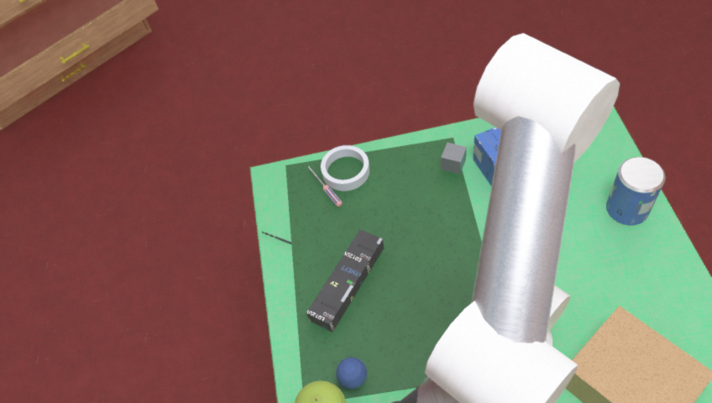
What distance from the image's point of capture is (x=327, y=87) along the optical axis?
2.621m

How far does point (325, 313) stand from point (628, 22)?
7.022 feet

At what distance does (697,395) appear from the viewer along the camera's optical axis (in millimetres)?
911

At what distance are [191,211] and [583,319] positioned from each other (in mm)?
1608

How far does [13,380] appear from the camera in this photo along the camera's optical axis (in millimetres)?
2050

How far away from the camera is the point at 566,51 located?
258.8 cm

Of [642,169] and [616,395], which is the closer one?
[616,395]

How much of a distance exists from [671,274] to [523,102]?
75.6cm

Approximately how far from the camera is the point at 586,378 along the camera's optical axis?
0.942 meters

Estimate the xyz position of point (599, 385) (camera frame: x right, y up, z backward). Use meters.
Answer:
(0.348, -0.264, -0.934)

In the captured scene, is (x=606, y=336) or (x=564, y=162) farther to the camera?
(x=606, y=336)

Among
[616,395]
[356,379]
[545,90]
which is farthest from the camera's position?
[356,379]

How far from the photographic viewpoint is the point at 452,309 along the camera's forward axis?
1.103 meters

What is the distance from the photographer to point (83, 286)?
2.218m

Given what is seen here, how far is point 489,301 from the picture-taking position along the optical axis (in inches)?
18.73

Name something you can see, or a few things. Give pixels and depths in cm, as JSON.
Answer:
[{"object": "ball", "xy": [351, 373], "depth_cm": 101.1}, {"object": "box", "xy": [345, 280], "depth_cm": 111.7}, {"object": "block", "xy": [453, 158], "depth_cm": 123.5}]

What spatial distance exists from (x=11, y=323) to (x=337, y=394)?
5.360 ft

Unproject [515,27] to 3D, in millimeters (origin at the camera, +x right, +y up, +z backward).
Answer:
(658, 720, -2698)
